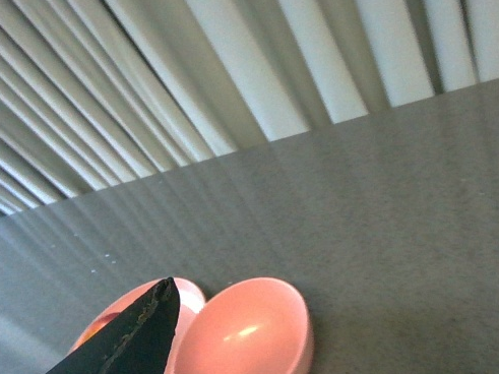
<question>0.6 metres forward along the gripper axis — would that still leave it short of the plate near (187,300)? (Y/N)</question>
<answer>N.</answer>
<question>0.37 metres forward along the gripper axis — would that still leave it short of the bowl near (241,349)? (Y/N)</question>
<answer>N.</answer>
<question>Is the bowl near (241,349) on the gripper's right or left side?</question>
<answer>left</answer>
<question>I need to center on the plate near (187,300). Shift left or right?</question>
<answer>left</answer>
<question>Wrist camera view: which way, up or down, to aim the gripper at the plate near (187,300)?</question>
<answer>down</answer>
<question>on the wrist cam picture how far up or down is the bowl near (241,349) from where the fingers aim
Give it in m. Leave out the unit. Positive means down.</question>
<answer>+0.27</answer>
